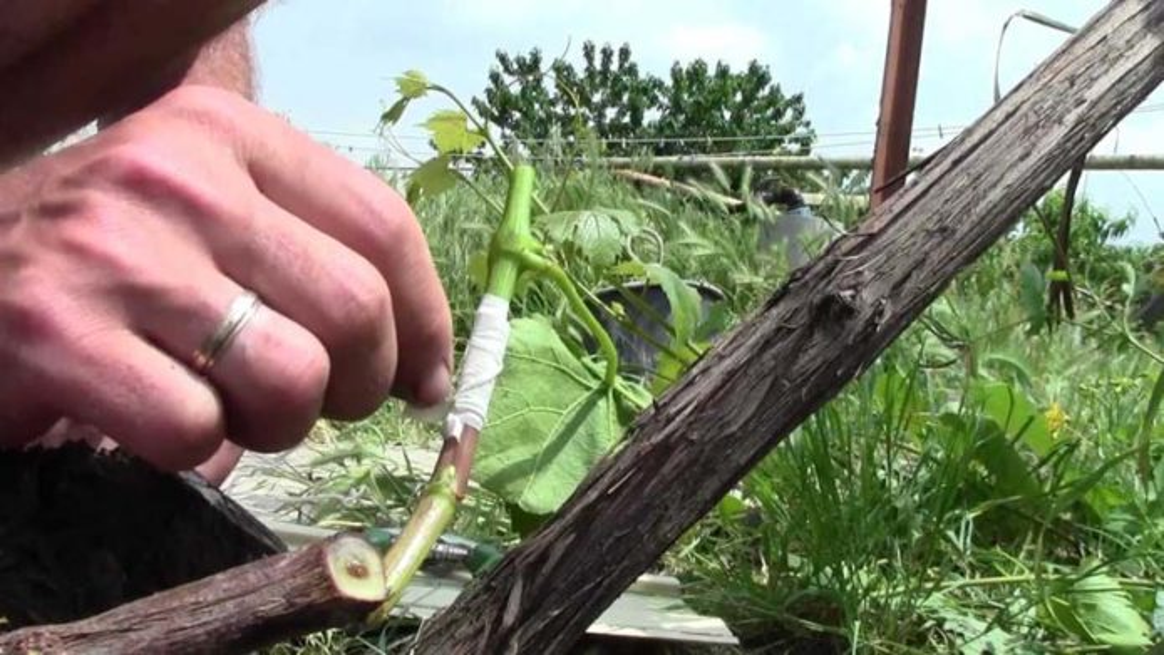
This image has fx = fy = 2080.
Operator: Does the grape leaf @ (x=545, y=421) lie farther from the camera than the silver ring on finger?
Robot: yes
Operator: Give me the depth of the white cloth wrap. Report lengths in cm.
Robot: about 47.8 centimetres
Operator: Which is at a greater distance from the camera, the surface at (x=176, y=382) or the surface at (x=925, y=495)?
Robot: the surface at (x=925, y=495)
